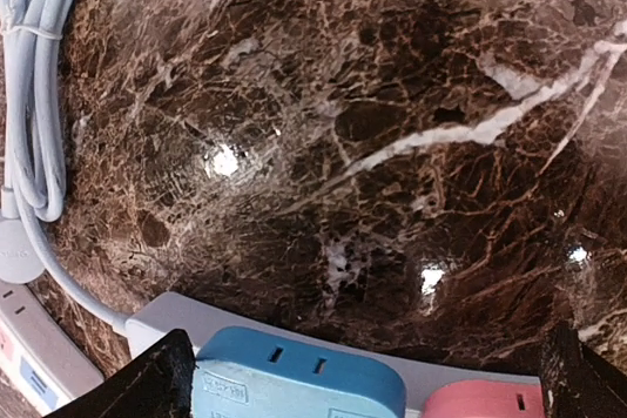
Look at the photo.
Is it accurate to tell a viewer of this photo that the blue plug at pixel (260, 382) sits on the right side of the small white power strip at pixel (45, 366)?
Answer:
Yes.
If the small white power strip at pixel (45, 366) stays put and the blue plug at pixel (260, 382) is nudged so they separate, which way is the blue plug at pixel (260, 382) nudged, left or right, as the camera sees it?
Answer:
Right.
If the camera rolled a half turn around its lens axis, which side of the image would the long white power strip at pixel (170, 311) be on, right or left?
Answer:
Right.
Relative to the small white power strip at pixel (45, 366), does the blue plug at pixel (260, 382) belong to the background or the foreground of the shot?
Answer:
The foreground.
